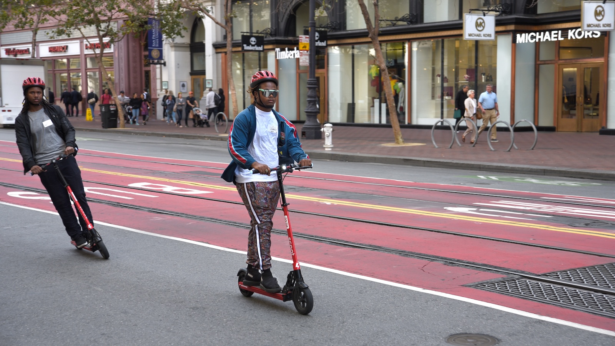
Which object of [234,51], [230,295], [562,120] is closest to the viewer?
[230,295]

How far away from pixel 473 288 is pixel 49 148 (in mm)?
4490

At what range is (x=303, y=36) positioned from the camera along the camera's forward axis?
2341cm

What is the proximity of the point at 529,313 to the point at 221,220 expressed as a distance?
491 centimetres

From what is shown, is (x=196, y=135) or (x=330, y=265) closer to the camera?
(x=330, y=265)

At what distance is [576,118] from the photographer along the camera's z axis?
25031mm

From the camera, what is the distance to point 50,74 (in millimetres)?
48719

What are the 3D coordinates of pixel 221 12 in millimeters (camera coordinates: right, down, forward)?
(-4613, -8639, 36969)

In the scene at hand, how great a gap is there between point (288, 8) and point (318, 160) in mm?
16278

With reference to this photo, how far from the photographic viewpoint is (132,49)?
4219 cm

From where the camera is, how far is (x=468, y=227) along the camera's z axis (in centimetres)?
857

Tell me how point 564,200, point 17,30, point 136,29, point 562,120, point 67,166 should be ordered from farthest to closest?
1. point 17,30
2. point 136,29
3. point 562,120
4. point 564,200
5. point 67,166

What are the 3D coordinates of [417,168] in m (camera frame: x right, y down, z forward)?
(2.60, -0.10, 16.28)

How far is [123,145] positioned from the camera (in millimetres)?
22953

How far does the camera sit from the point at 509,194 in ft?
37.8

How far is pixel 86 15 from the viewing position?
2902cm

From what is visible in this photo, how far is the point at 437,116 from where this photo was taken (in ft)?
92.3

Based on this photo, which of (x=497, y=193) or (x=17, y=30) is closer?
(x=497, y=193)

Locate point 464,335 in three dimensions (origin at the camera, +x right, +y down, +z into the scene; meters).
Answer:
(1.07, 1.11, 4.70)

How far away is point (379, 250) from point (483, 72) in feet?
66.5

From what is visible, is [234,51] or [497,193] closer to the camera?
[497,193]

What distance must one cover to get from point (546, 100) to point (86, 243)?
71.4 feet

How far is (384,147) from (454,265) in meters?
14.2
